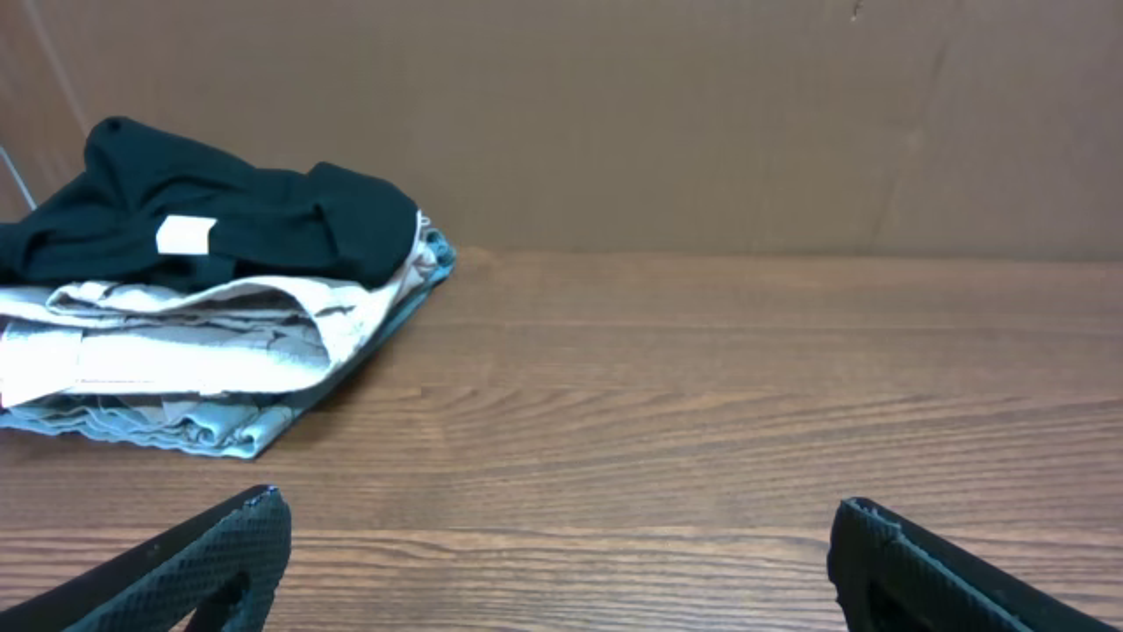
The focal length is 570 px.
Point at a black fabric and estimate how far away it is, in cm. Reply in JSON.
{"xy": [321, 222], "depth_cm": 38.5}
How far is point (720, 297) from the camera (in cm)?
54.0
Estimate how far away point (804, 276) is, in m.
0.590
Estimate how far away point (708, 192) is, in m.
0.596
